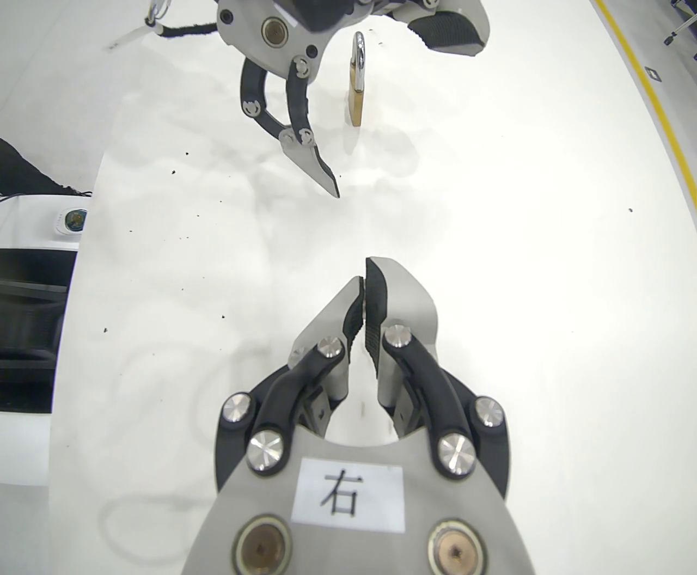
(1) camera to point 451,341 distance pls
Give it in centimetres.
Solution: ~19.2 centimeters
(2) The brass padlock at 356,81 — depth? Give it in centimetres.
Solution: ~20.7 centimeters
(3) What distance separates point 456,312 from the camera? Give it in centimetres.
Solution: ~19.8 centimeters
